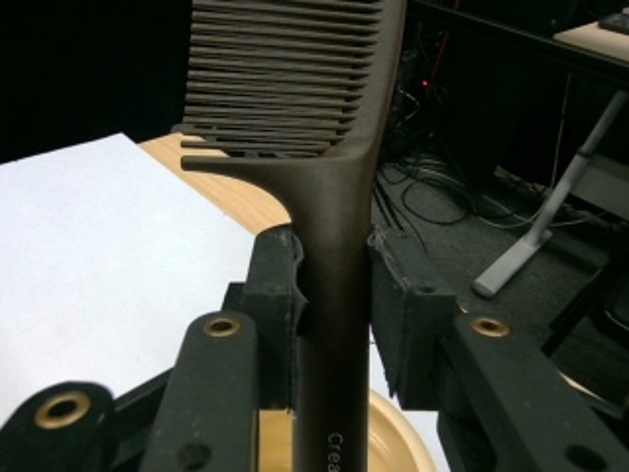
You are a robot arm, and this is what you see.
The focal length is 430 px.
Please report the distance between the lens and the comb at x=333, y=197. 84 millimetres
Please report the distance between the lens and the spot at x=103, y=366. 276 millimetres
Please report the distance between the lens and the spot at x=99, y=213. 391 millimetres
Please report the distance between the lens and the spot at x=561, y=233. 1657 millimetres
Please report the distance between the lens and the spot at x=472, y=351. 63 millimetres
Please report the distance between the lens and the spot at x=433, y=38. 1669 millimetres
